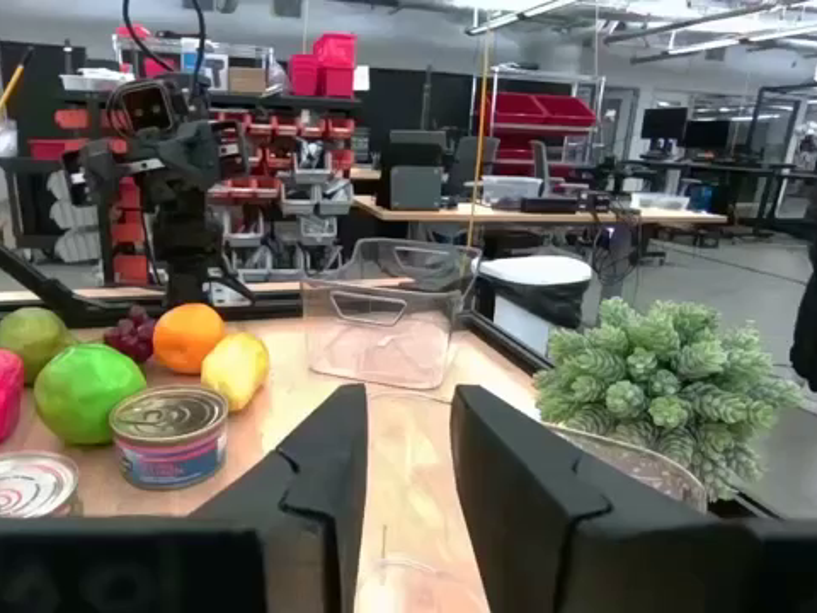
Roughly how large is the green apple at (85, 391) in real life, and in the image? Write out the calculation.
Real span ≈ 7.7 cm
Edge pixels: (58, 435), (112, 348)
Span in the image = √((112 - 58)² + (435 - 348)²) = 102 px
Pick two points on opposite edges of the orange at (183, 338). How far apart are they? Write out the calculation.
Real span ≈ 7.5 cm
Edge pixels: (166, 365), (206, 304)
Span in the image = √((206 - 166)² + (365 - 304)²) = 73 px
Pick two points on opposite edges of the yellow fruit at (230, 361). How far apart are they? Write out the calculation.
Real span ≈ 5.6 cm
Edge pixels: (214, 347), (258, 387)
Span in the image = √((258 - 214)² + (387 - 347)²) = 59 px
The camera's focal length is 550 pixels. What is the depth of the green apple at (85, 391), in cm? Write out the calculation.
Depth = focal length × real span / span in the image = 550 × 7.7 / 102 = 41.5 cm
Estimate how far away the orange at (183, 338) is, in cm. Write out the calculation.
Depth = focal length × real span / span in the image = 550 × 7.5 / 73 = 56.5 cm
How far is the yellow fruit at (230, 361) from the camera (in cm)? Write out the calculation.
Depth = focal length × real span / span in the image = 550 × 5.6 / 59 = 52.2 cm
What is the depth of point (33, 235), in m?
3.560
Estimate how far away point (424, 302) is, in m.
0.546
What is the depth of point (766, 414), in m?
0.323
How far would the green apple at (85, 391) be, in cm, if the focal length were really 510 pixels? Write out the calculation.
Depth = focal length × real span / span in the image = 510 × 7.7 / 102 = 38.5 cm
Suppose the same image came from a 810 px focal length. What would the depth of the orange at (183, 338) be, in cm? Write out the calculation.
Depth = focal length × real span / span in the image = 810 × 7.5 / 73 = 83.2 cm
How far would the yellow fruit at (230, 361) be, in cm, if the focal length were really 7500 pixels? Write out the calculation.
Depth = focal length × real span / span in the image = 7500 × 5.6 / 59 = 711.9 cm
